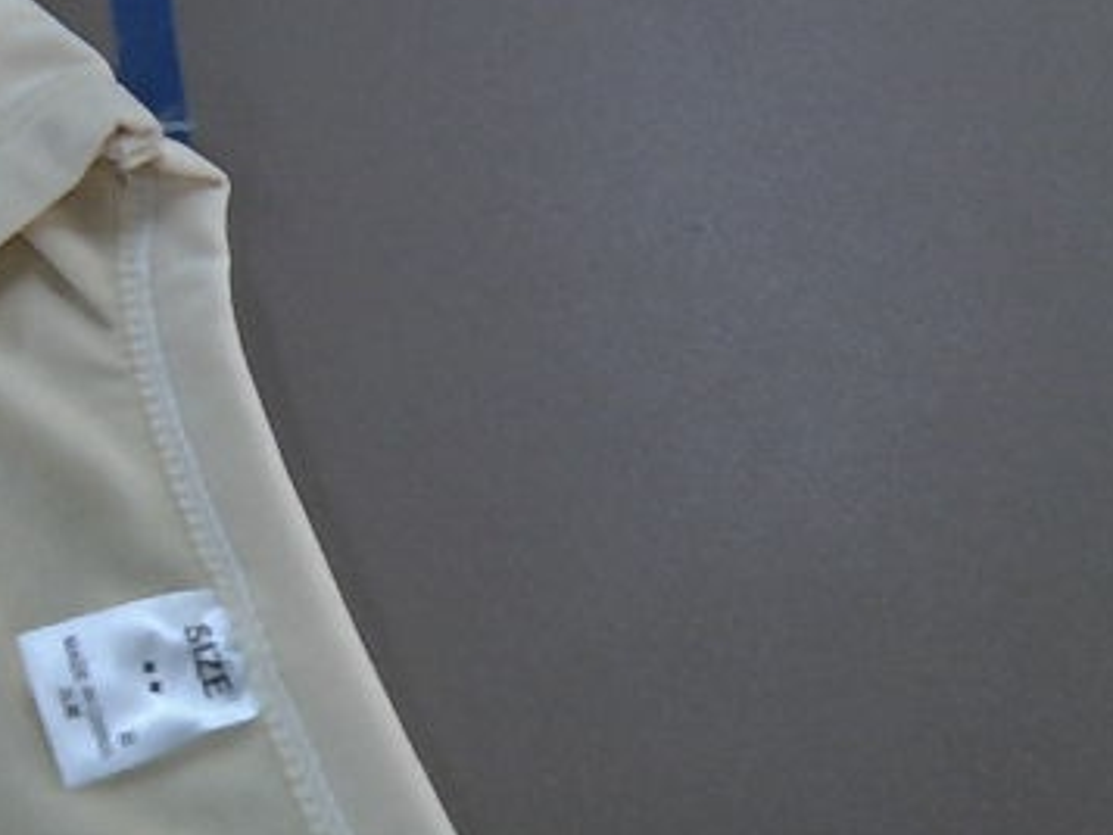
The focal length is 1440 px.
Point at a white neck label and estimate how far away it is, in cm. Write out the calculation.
Pixel: (141, 677)
Endpoints: (41, 713), (234, 649)
Size in pixels = √((234 − 41)² + (713 − 649)²) = 203 px
Actual size ≈ 2.5 cm
Depth = focal length × actual size / size in pixels = 1440 × 2.5 / 203 = 17.7 cm
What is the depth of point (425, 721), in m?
0.188
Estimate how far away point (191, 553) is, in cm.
19.5
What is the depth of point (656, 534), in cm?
19.8
